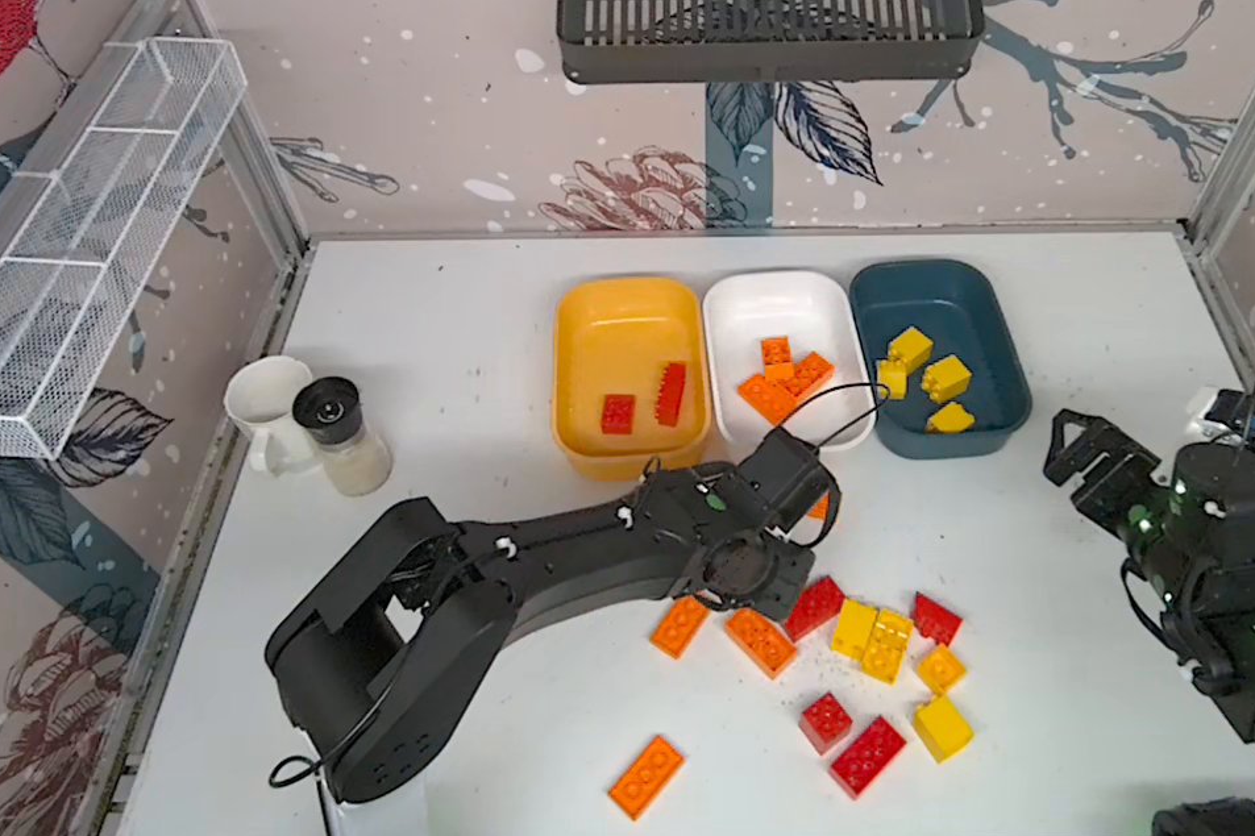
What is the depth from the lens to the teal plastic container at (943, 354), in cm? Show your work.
Physical size ≈ 24.3 cm
Edge pixels: (923, 253), (963, 456)
Size in pixels = √((963 − 923)² + (456 − 253)²) = 207 px
Focal length ≈ 960 px
Distance = focal length × physical size / size in pixels = 960 × 24.3 / 207 = 112.7 cm
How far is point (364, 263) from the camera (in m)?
1.226
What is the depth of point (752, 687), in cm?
87.2
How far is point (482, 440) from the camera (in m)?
1.025
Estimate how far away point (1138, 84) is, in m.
1.116
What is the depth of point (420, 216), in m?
1.248
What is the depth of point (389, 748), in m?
0.458
